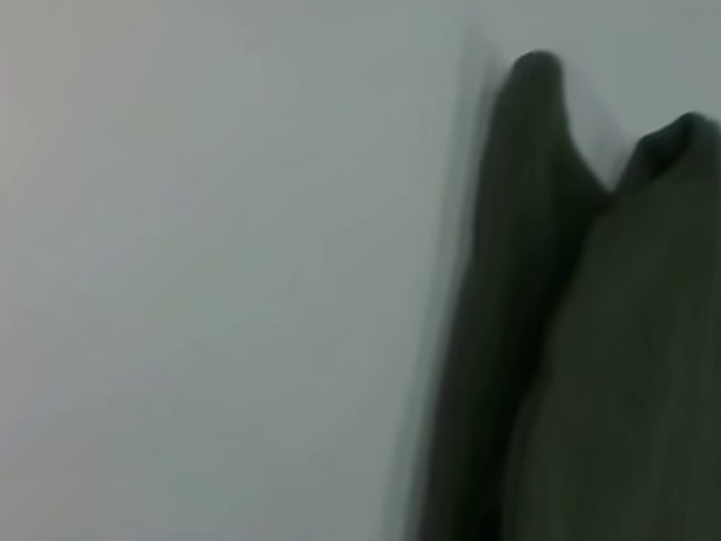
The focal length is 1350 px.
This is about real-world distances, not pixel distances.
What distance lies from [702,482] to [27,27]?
182 millimetres

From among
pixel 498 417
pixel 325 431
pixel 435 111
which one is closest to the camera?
pixel 325 431

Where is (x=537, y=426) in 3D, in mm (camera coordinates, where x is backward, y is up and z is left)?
(-255, -30, -34)

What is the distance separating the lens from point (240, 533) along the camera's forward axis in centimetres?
20.7

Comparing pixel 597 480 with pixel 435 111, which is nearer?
pixel 597 480

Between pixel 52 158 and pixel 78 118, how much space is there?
1.1 cm

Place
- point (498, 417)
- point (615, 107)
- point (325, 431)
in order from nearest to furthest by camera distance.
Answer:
point (325, 431) → point (498, 417) → point (615, 107)

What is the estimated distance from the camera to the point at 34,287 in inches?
7.69

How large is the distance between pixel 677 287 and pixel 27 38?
16.1 centimetres

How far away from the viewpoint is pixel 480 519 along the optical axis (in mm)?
249

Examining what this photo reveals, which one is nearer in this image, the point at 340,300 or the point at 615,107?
the point at 340,300

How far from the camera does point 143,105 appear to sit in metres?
0.229

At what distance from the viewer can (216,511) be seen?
205 millimetres

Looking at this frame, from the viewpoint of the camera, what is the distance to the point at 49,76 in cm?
21.5

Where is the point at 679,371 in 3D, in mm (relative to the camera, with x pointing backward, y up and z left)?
(-304, -23, -72)

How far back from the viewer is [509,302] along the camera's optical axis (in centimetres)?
28.5

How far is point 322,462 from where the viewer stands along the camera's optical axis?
0.229 metres

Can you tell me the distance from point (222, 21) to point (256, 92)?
0.048 ft

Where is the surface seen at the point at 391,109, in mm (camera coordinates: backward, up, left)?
(-289, 34, -7)

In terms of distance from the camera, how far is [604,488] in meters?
0.265

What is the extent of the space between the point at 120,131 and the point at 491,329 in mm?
93

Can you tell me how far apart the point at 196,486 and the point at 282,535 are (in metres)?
0.019
